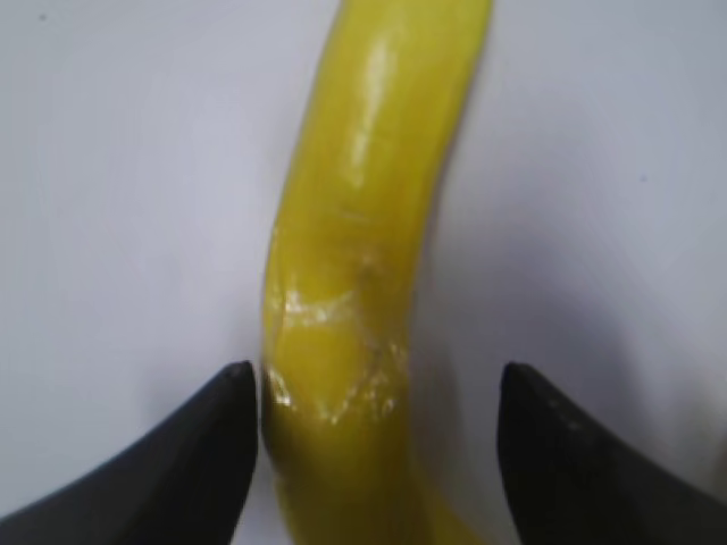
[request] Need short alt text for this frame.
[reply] Close-up of a curved yellow object between dark gripper fingers on a pale surface.
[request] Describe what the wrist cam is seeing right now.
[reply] A long, curved yellow object with a shiny, wrinkled patch partway along it runs up the middle of the view over a plain pale surface. Two dark gripper fingers reach in from the lower left and lower right. The picture is fairly blurry.
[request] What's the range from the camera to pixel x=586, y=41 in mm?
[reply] I'd say 136 millimeters.
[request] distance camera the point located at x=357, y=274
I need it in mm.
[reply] Depth: 118 millimeters.
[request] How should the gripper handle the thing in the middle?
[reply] Close gently across its narrow side.
